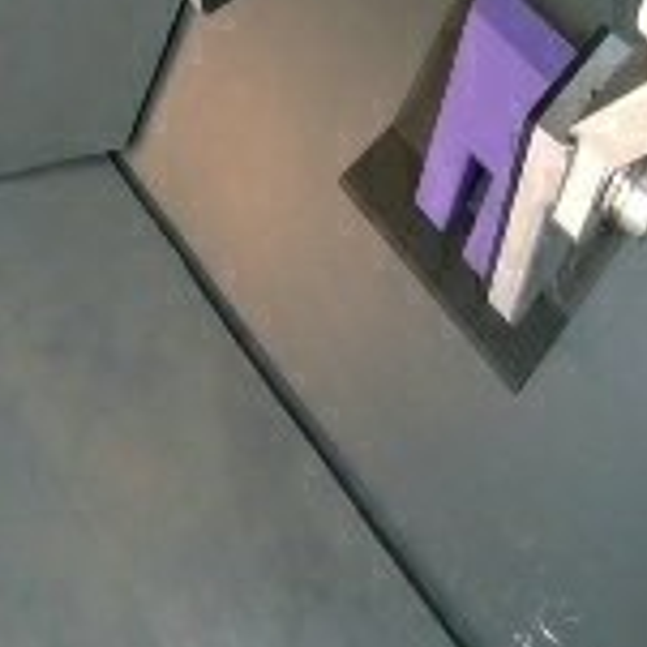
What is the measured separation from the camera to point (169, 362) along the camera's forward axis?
1.411 ft

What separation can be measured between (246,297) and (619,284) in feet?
0.735

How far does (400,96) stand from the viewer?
0.359 meters

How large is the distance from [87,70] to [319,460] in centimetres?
24.3

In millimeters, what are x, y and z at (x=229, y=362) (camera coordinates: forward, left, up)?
(430, 60, -18)

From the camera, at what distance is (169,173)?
452 mm

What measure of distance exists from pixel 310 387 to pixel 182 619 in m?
0.123

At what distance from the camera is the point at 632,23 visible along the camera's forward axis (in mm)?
296

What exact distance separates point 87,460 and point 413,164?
236 millimetres

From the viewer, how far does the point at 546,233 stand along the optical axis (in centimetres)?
12.1

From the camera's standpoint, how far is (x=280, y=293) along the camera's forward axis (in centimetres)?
42.0

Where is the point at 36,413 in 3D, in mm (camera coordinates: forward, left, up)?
(421, 178, -41)

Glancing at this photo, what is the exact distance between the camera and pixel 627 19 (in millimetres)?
297

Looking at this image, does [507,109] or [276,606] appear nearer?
[507,109]

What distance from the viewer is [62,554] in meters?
0.398

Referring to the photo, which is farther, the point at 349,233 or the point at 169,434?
the point at 169,434

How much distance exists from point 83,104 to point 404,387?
258mm

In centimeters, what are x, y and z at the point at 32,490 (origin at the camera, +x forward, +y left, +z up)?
(40.8, 17.4, -7.4)

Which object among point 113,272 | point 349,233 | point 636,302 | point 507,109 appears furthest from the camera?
point 113,272

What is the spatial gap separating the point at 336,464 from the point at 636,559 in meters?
0.169

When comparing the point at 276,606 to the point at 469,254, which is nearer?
the point at 469,254

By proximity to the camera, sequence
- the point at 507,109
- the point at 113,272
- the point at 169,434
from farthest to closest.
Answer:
the point at 113,272 → the point at 169,434 → the point at 507,109

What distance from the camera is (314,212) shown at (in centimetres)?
39.8
